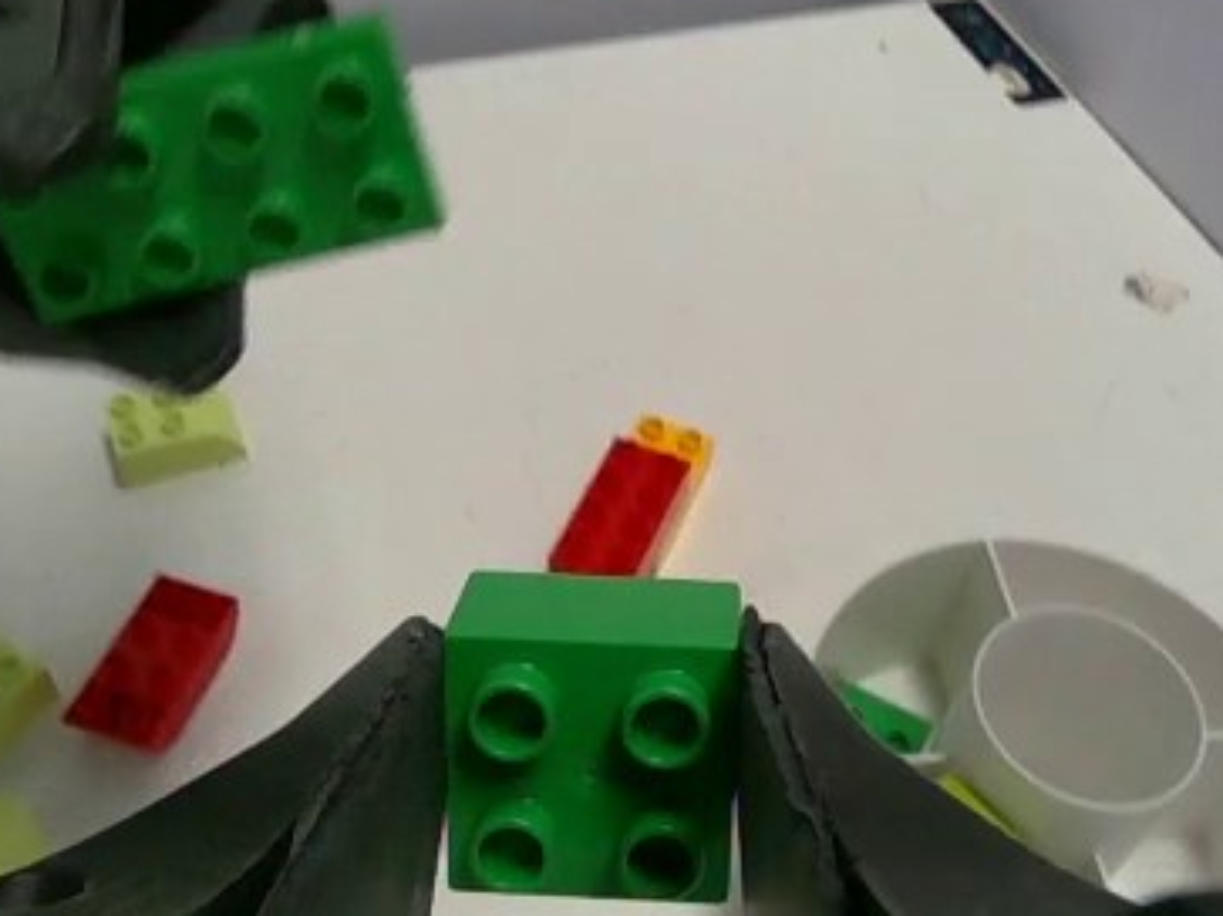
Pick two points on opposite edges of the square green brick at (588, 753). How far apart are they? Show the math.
Real size ≈ 3.5 cm
Opposite edges: (582, 894), (597, 578)
Size in the image = sqrt((597 - 582)^2 + (894 - 578)^2) = 316 px
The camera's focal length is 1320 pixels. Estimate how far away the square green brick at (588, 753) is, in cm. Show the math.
Depth = focal length * real size / size in the image = 1320 * 3.5 / 316 = 14.6 cm
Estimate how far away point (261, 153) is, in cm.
18.8
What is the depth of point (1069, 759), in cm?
39.2
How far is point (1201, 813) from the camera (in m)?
0.41
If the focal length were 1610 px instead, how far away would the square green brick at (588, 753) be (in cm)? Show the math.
Depth = focal length * real size / size in the image = 1610 * 3.5 / 316 = 17.8 cm
